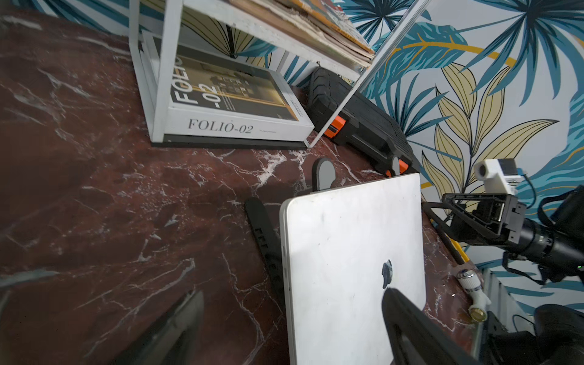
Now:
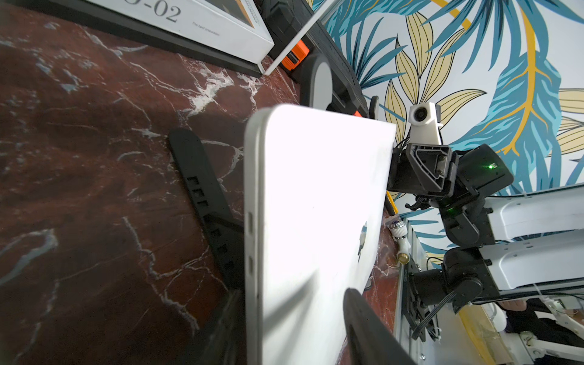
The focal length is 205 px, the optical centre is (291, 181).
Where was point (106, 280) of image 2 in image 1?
[214, 289]
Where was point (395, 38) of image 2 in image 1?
[434, 88]
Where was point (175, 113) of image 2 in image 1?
[249, 187]
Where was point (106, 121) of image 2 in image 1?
[215, 198]
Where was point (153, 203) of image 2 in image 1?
[237, 245]
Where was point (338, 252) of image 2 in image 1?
[349, 279]
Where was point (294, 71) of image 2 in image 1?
[335, 137]
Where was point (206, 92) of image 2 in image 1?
[267, 170]
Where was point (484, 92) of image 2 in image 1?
[556, 121]
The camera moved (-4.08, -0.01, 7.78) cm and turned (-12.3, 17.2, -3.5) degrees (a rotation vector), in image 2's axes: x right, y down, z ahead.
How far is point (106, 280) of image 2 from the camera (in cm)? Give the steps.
Same point in image 1: (214, 289)
Lens distortion: small, but non-square pixels can throw off triangulation
Depth ≈ 11.6 cm
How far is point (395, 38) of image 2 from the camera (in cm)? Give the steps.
Same point in image 1: (434, 88)
Lens distortion: small, but non-square pixels can throw off triangulation
Depth ≈ 64.2 cm
